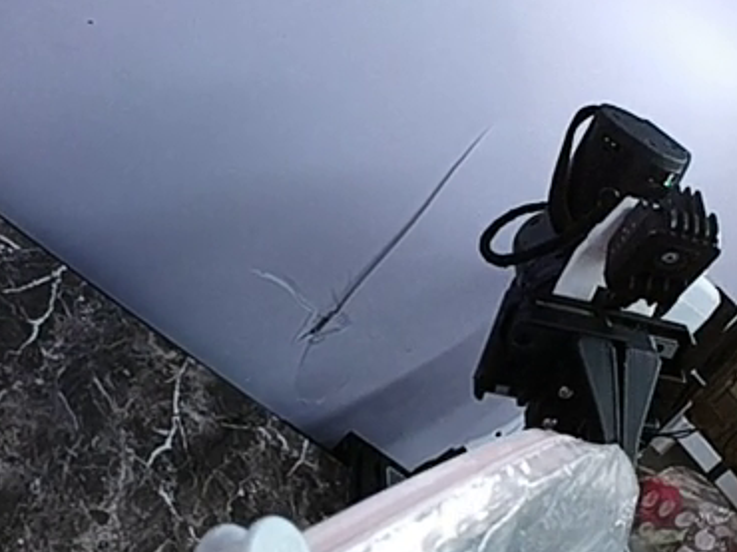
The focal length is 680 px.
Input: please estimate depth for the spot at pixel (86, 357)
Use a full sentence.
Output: From the viewpoint of this photo, the spot at pixel (86, 357) is 60.9 cm away.
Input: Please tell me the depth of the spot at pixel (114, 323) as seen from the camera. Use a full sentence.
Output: The distance from the camera to the spot at pixel (114, 323) is 68.9 cm.
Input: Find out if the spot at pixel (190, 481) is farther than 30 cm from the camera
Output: yes
